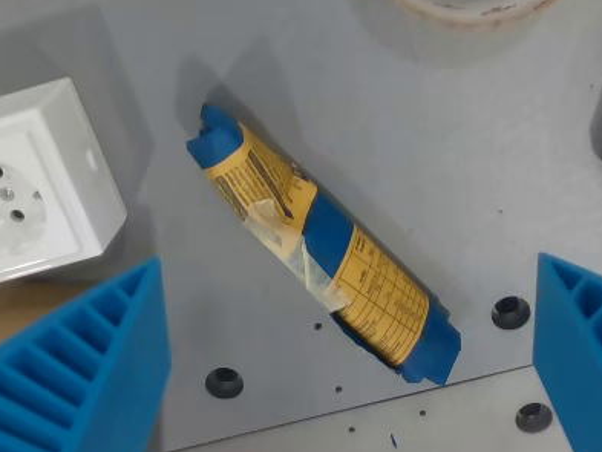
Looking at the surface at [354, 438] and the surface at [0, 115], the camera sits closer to the surface at [0, 115].
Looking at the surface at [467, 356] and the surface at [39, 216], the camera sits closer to the surface at [39, 216].
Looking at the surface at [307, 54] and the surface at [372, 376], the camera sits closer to the surface at [307, 54].
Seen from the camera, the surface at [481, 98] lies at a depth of 386 mm.
